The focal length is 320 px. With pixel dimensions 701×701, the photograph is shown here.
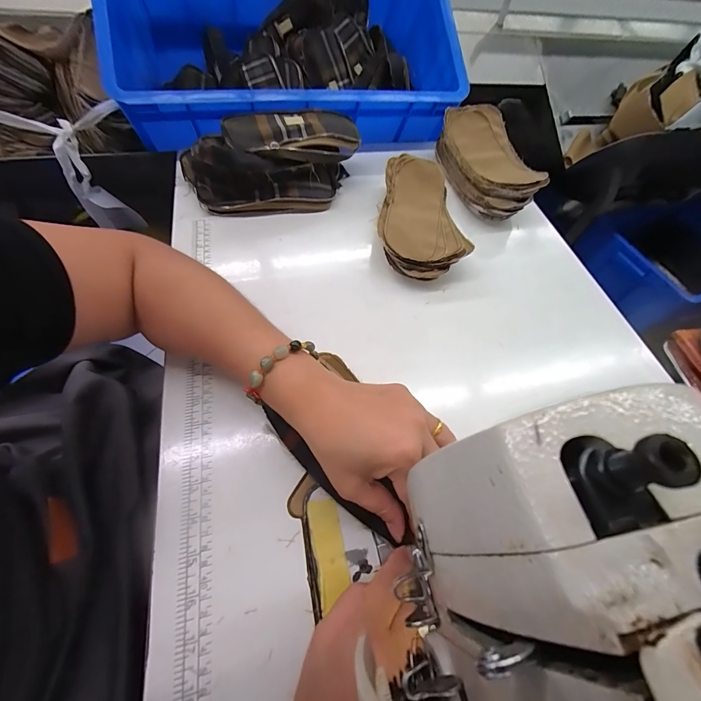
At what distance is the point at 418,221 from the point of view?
1.372 feet

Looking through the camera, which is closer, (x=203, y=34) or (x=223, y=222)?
(x=223, y=222)

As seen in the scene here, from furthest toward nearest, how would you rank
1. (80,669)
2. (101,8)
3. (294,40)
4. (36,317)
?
1. (294,40)
2. (101,8)
3. (80,669)
4. (36,317)

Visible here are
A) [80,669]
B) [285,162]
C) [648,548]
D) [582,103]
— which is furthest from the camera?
[582,103]

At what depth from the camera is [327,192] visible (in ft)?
1.462

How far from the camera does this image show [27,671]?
0.271 meters

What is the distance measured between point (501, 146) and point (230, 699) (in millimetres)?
689

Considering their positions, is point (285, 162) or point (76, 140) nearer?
point (285, 162)

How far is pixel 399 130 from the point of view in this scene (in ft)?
1.814

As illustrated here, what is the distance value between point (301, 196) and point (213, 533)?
0.401 m

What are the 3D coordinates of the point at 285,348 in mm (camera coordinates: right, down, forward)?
(-52, -2, 254)

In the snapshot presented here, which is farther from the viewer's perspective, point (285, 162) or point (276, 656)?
point (285, 162)

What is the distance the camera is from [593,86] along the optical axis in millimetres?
784

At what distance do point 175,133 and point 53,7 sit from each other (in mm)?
437

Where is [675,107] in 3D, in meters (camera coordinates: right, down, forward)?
(0.699, -0.522, 0.686)

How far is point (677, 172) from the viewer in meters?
0.989

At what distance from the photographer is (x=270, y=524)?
0.843 feet

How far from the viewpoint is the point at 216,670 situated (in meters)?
0.211

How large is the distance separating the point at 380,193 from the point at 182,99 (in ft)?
0.969

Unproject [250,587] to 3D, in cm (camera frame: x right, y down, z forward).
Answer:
(-7.3, 17.4, 23.4)

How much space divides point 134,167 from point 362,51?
0.477 m

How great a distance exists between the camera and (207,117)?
46.1 centimetres

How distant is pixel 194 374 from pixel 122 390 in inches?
5.11
